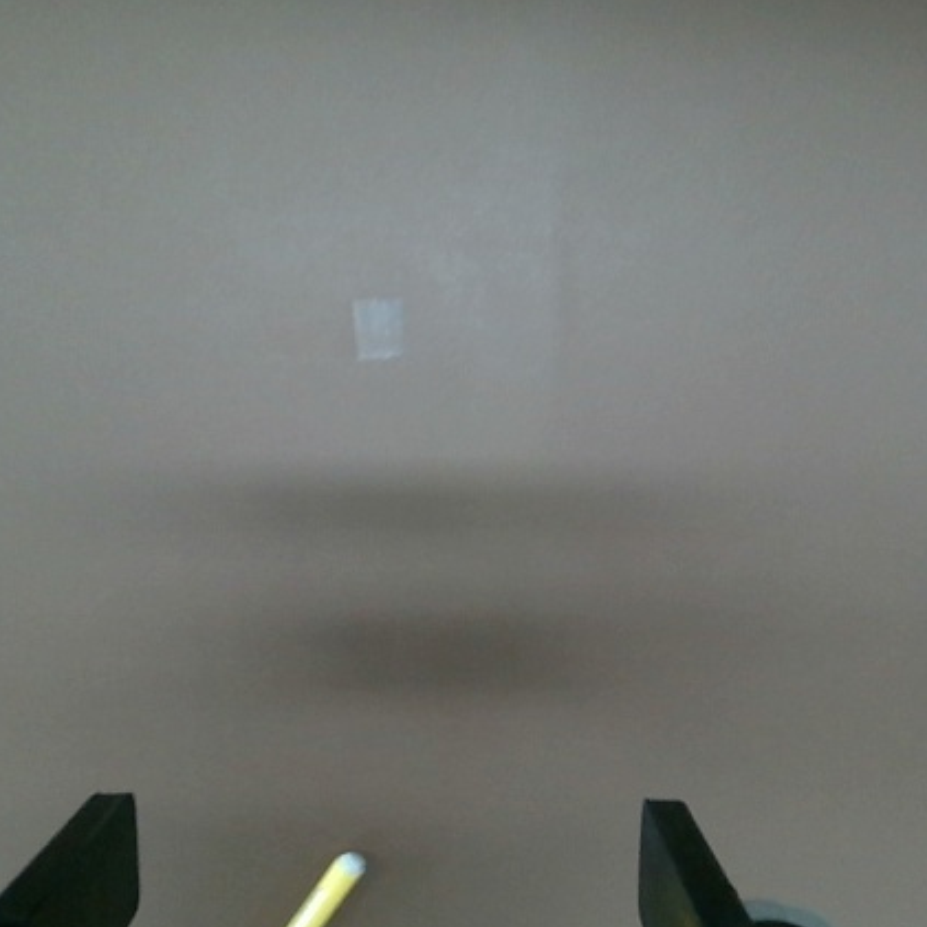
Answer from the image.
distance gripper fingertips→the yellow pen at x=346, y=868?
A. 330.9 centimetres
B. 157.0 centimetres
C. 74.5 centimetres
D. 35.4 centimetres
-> D. 35.4 centimetres
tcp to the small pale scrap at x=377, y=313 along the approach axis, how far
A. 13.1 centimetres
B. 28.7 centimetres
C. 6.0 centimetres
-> B. 28.7 centimetres
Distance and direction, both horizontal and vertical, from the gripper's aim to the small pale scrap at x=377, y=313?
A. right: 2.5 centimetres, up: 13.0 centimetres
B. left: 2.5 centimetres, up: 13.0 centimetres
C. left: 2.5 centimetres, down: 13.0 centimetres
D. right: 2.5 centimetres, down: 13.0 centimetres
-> B. left: 2.5 centimetres, up: 13.0 centimetres
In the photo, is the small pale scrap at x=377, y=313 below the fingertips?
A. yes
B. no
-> B. no
